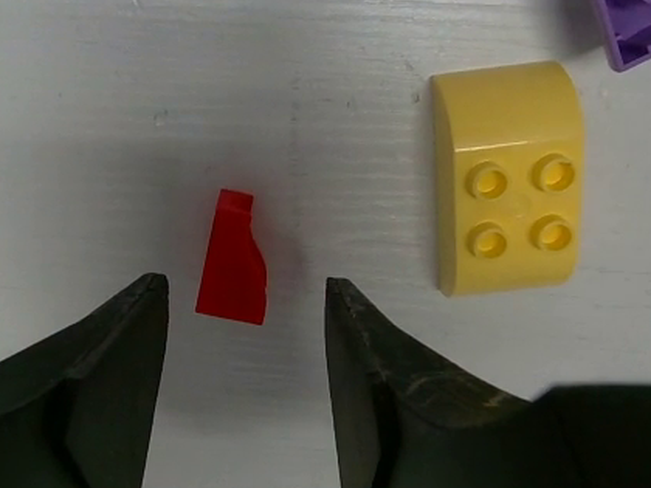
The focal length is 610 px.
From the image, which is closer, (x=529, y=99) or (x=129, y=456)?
(x=129, y=456)

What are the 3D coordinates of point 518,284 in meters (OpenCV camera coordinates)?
(0.051, 0.011, 0.169)

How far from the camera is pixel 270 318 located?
186 mm

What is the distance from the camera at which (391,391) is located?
80 millimetres

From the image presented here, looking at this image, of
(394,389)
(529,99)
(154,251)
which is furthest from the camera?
(154,251)

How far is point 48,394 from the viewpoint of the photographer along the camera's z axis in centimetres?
7.4

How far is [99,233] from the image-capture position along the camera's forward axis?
0.171 meters

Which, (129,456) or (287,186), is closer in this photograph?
(129,456)

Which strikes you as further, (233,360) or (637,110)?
(233,360)

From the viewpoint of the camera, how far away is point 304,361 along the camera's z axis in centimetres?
19.3

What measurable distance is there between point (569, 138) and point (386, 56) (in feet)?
0.161

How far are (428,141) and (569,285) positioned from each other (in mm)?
63

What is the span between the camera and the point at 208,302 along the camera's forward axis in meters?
0.166

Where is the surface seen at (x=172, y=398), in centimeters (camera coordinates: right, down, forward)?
(-4.9, 5.0, 19.5)

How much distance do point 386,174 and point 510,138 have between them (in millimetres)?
35

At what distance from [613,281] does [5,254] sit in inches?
7.10

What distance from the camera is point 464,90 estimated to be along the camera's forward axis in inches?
6.06

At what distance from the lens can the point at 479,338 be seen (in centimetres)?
19.4

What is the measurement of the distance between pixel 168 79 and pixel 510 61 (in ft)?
0.294

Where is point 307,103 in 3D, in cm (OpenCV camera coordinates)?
(-0.5, -3.8, 16.1)

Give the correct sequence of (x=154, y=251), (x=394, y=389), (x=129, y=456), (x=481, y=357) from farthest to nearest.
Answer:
(x=481, y=357) > (x=154, y=251) > (x=129, y=456) > (x=394, y=389)

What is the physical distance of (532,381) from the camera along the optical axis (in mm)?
202

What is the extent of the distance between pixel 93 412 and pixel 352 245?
102 millimetres
